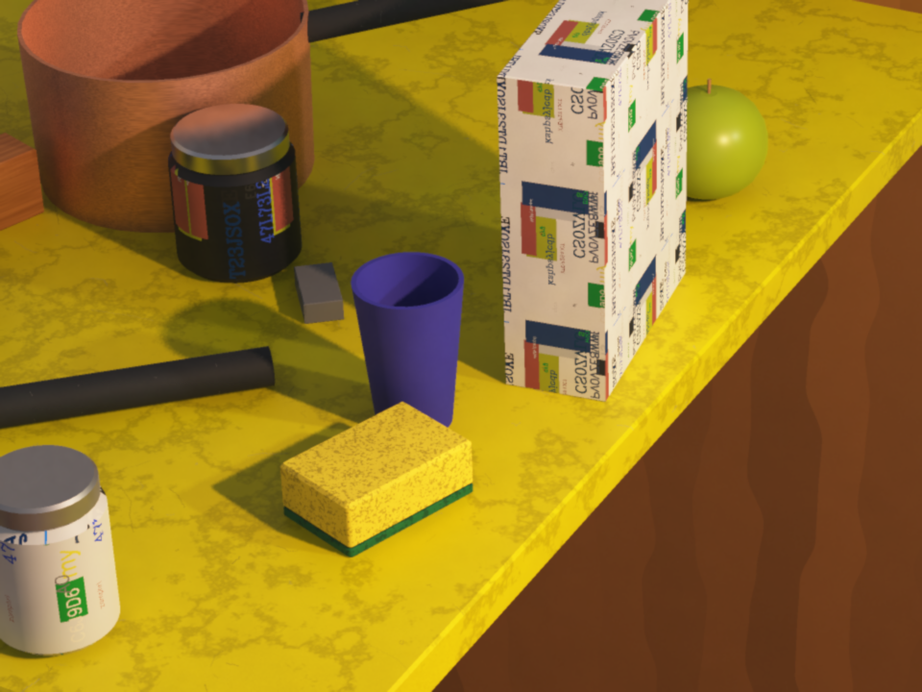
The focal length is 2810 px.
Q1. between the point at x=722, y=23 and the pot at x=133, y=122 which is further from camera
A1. the point at x=722, y=23

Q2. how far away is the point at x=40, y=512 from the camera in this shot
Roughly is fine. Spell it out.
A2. one hundred forty-six centimetres

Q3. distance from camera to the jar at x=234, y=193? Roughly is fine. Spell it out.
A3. one hundred eighty-one centimetres

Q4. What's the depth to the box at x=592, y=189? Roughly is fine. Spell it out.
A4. one hundred sixty-four centimetres

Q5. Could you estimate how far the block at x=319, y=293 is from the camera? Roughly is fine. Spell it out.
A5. one hundred eighty centimetres

